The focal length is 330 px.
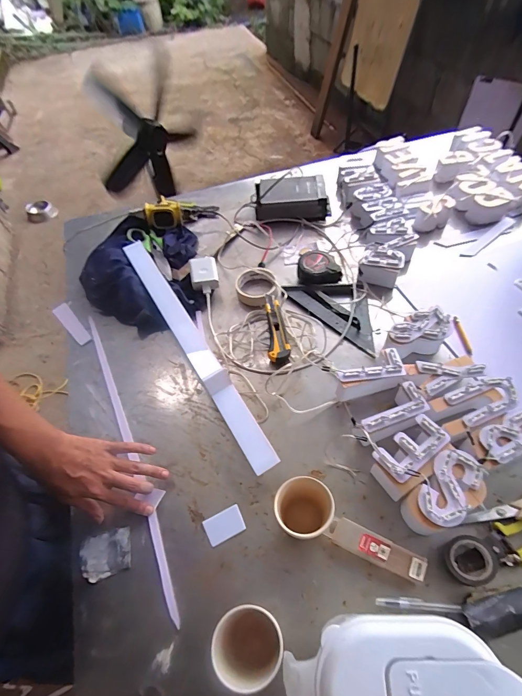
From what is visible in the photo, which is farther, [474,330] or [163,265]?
[163,265]

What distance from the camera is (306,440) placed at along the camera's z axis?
20.69 inches

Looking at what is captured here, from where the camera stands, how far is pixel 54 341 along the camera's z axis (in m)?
2.056

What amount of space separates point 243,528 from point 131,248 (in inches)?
26.72

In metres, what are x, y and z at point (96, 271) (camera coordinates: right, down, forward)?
(-0.356, -0.151, 0.791)

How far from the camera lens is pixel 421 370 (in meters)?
0.532

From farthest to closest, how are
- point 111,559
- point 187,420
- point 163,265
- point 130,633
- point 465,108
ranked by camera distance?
point 465,108 → point 163,265 → point 187,420 → point 111,559 → point 130,633

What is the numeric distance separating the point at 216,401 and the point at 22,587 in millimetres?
353

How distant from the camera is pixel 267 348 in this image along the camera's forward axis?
0.657 meters

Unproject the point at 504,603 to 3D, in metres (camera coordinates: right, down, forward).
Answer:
(0.301, 0.315, 0.336)

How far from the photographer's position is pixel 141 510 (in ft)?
1.513

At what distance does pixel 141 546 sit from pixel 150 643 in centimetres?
11.9

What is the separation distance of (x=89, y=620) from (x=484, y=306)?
0.877 metres

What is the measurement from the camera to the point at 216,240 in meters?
0.910

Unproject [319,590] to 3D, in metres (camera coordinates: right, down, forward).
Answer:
(0.078, 0.325, 0.381)

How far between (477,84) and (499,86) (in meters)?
0.106

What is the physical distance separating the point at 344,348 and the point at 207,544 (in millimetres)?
421

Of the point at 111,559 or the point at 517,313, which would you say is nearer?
the point at 111,559

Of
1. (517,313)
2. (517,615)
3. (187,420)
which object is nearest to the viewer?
(517,615)

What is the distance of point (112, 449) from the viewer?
0.469 m

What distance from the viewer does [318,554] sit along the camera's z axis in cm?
40.7

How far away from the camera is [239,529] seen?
44.0 cm

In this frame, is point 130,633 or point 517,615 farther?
point 130,633
